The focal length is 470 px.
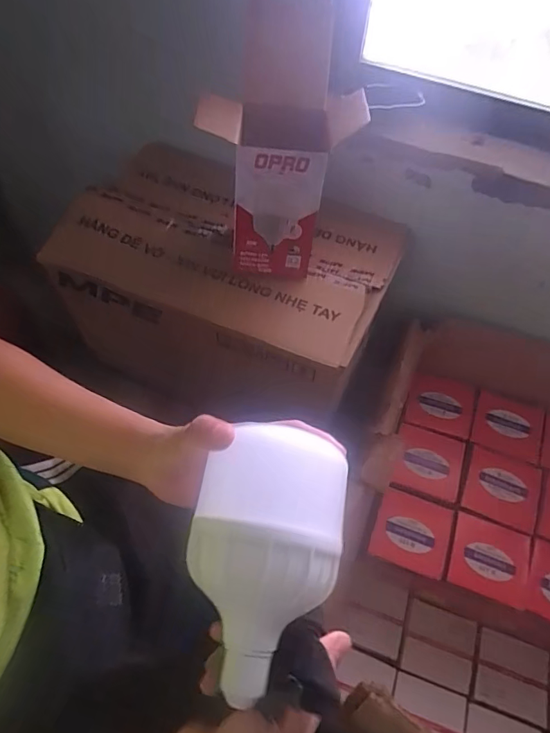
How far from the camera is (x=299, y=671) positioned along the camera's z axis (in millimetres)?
270

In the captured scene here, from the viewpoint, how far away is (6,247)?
1354 mm

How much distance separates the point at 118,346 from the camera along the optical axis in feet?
2.817

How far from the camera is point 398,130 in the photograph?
0.664 metres

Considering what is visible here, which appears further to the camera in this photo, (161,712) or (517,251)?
(517,251)

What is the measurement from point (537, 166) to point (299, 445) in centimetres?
54.4

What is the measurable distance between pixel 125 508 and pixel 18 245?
44.28 inches

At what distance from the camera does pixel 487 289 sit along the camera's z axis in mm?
773

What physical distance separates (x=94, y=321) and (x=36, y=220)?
649 mm

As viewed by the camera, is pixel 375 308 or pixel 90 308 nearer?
pixel 375 308

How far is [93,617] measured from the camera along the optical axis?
424 mm

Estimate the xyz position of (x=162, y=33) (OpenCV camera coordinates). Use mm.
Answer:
(-177, -518, 747)

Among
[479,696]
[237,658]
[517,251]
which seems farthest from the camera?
[479,696]

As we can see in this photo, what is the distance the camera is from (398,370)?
779mm

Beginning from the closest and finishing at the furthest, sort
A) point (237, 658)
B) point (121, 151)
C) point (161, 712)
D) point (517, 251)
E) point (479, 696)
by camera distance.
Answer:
point (237, 658) < point (161, 712) < point (517, 251) < point (479, 696) < point (121, 151)

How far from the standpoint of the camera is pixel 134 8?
723mm

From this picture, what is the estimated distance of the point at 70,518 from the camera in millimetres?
492

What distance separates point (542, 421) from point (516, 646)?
0.401 m

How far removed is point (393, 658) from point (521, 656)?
22.3 centimetres

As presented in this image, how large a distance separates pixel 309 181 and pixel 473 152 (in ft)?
0.846

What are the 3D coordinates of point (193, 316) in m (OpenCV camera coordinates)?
(-0.111, -0.067, 0.634)

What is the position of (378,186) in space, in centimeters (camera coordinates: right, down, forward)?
(15.4, -27.0, 72.2)

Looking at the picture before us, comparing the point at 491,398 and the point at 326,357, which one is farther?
the point at 491,398
